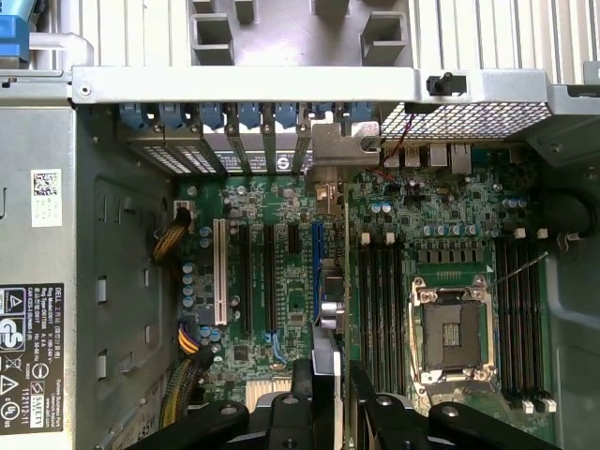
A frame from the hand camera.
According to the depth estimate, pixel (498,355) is 32.3 centimetres from the camera.
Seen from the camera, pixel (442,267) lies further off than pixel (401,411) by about 23.1 centimetres.
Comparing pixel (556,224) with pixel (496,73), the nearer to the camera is pixel (496,73).
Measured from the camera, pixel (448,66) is 36.1 centimetres away.
